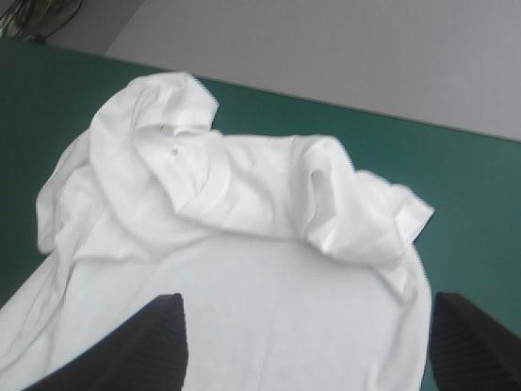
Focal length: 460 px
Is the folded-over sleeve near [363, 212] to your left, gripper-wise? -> No
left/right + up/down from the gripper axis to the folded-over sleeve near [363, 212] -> Right by 58 millimetres, down by 91 millimetres
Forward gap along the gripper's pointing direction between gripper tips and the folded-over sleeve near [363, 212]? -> 310 millimetres
